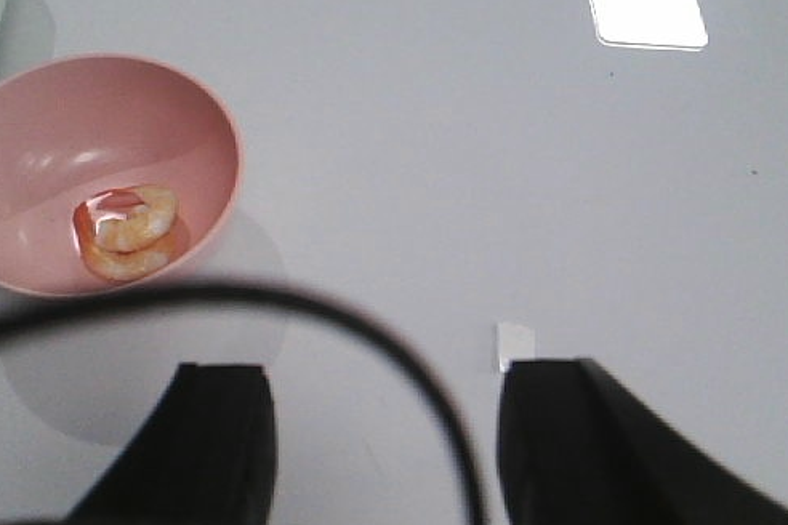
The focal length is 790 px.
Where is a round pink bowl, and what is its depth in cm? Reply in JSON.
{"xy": [80, 125], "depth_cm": 40.5}
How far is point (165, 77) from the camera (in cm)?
39.6
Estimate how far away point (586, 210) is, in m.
0.44
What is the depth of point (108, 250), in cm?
37.6
